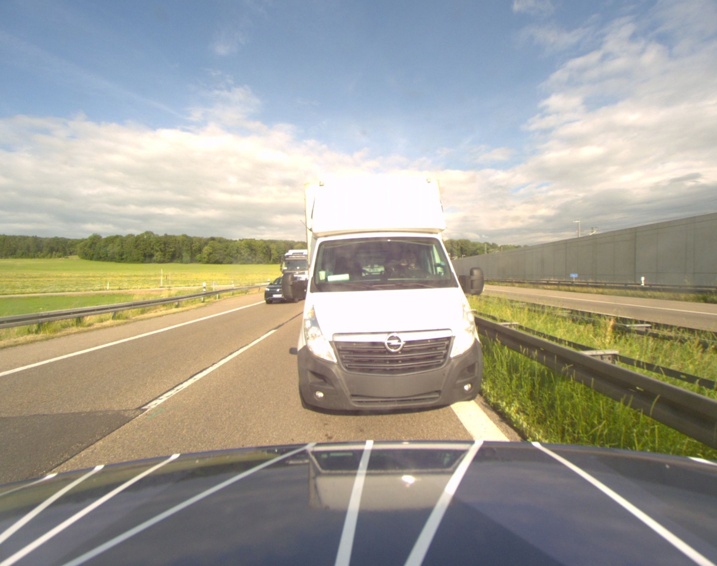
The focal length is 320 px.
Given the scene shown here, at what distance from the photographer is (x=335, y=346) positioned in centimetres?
312

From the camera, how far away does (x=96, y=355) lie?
798cm

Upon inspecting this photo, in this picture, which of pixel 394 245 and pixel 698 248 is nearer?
pixel 394 245

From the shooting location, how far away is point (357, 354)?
3047 millimetres

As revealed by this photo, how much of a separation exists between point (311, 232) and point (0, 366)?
26.0 ft

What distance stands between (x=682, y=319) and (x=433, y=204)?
468 inches

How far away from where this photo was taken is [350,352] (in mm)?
3079

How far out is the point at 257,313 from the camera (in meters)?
15.4

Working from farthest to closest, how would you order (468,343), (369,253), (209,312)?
(209,312) → (369,253) → (468,343)

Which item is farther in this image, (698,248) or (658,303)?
(698,248)

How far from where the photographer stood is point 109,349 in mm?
8613

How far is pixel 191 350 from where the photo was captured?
26.4 ft

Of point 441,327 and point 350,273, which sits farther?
point 350,273

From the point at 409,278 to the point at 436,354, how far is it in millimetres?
2074

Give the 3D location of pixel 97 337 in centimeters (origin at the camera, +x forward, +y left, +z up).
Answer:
(1052, 818, -170)

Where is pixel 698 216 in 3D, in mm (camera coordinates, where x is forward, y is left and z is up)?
(22854, -25136, 4901)

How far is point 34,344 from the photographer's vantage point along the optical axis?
9.37m

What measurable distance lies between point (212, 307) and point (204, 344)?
39.7 feet

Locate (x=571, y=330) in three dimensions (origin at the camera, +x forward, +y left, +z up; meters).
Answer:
(6.25, -4.23, -0.93)

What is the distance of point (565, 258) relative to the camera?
3861 cm

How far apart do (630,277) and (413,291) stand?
35.7 meters

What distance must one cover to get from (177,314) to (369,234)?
49.2 feet

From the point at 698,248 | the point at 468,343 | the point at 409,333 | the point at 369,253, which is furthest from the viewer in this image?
the point at 698,248
